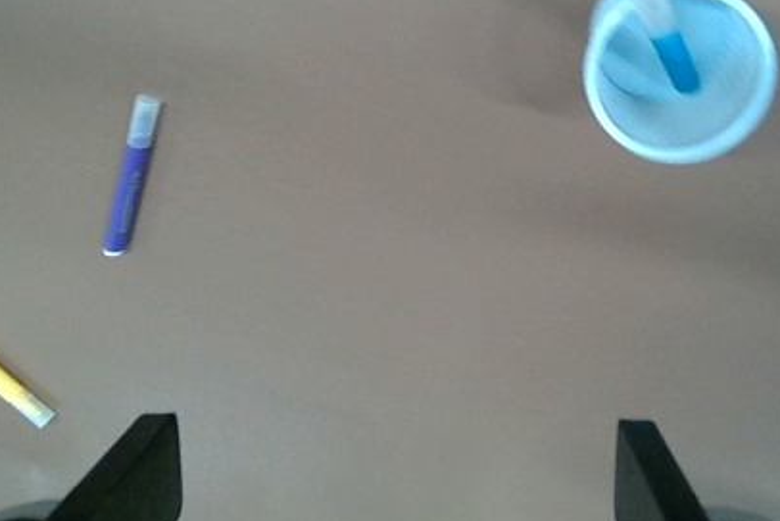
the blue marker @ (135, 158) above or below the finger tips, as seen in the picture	above
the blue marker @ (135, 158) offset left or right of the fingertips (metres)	left: 0.211
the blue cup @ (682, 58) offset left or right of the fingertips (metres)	right: 0.135
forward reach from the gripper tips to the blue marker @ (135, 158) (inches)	14.5
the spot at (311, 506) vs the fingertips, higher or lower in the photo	lower
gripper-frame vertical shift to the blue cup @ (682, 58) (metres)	up: 0.090
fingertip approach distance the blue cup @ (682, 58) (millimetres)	243
